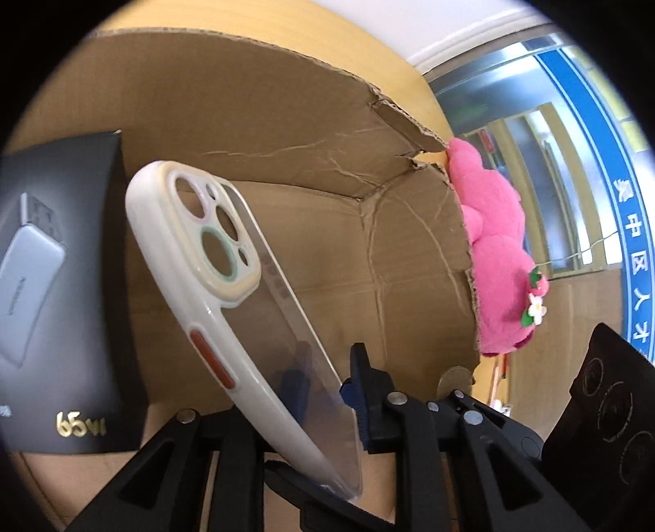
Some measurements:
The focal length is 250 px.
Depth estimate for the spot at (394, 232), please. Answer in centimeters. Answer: 16.4
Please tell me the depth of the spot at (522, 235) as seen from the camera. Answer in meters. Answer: 0.268
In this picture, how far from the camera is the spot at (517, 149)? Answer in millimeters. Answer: 397
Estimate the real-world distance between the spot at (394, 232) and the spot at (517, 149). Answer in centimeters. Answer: 53.3
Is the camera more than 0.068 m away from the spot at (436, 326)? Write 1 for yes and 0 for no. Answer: 1
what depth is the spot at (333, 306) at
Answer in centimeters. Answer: 15.3
